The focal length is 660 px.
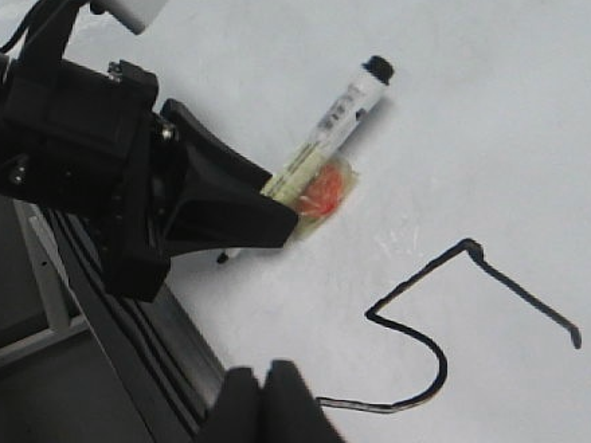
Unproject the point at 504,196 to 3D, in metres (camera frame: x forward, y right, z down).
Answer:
(0.284, 0.088, -0.010)

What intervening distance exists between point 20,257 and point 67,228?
706 millimetres

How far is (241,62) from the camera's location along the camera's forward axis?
1.289 ft

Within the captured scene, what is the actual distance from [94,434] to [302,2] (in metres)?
1.114

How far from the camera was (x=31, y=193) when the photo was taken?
27.0 cm

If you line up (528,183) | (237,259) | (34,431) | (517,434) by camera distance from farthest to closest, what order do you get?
(34,431) > (237,259) > (528,183) > (517,434)

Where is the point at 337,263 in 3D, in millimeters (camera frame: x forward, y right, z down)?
(322, 21, 21)

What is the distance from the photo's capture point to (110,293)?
10.29 inches

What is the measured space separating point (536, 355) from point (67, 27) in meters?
0.217

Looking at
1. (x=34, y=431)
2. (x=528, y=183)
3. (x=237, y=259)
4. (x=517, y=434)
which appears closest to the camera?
(x=517, y=434)

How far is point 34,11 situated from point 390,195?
17.3cm

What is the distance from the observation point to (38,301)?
4.155 ft

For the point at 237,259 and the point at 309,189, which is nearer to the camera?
the point at 309,189

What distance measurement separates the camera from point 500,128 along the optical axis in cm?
29.3

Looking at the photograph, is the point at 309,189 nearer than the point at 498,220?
No

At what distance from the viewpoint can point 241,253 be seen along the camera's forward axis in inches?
14.07

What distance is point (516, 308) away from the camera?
27.0 centimetres

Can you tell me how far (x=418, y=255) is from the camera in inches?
11.79

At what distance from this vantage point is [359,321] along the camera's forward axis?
30.8 cm

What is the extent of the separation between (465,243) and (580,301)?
0.052m

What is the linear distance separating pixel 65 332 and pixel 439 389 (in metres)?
1.186

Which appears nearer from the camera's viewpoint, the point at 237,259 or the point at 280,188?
the point at 280,188

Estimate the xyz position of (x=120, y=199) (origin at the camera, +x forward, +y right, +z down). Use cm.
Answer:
(26.6, -7.2, -0.9)
